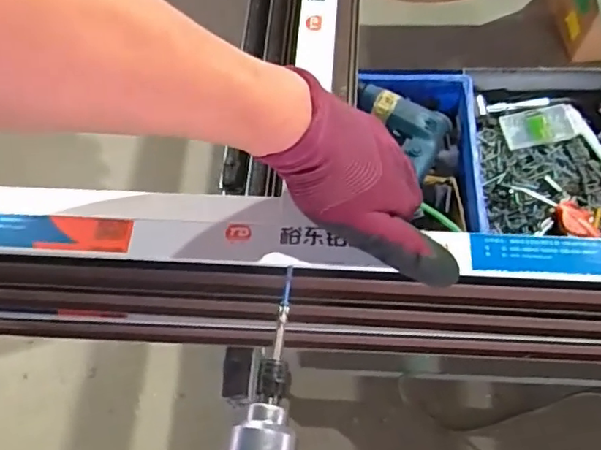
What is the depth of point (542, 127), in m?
1.052
